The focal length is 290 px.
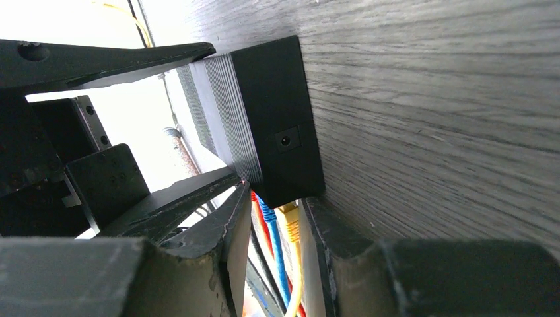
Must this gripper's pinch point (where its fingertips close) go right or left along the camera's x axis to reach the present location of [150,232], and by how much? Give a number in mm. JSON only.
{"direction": "left", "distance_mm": 64}

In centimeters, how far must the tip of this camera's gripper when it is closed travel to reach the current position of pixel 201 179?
5.0

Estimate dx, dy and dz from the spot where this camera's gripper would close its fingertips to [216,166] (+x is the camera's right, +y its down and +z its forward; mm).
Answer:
(-86, -8, 241)

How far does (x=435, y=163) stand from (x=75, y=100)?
0.194m

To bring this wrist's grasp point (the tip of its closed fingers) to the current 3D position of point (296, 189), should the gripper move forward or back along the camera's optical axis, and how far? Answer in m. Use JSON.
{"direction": "back", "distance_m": 0.020}

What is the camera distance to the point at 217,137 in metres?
0.174

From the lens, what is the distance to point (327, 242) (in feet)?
0.251

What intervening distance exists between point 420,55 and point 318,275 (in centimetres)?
6.0

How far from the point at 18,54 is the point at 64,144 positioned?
6.4 centimetres

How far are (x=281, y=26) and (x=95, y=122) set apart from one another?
13.6cm

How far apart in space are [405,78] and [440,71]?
0.40 inches

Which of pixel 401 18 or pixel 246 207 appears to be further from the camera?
pixel 246 207

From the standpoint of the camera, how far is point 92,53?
0.419 feet

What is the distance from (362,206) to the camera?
11.0 cm

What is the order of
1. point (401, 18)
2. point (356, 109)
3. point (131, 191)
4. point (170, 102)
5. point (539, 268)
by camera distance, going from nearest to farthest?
point (539, 268) < point (401, 18) < point (356, 109) < point (131, 191) < point (170, 102)

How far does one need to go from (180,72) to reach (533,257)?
21.2 cm

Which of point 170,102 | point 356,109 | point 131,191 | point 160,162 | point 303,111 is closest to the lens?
point 356,109

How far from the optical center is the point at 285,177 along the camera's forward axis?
12.6 cm

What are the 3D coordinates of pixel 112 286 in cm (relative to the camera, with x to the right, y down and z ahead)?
(-2.0, 1.5, 3.3)

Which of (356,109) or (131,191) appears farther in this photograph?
(131,191)

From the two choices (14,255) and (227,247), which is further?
(227,247)

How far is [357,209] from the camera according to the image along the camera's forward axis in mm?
114

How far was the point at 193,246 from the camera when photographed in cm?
7.1

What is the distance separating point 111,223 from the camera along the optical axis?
152 mm

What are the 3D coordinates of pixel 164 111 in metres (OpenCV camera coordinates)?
(-0.295, -0.119, 0.713)

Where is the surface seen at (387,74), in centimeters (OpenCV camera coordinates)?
(2.9, -2.3, 7.7)

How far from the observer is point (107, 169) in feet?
0.550
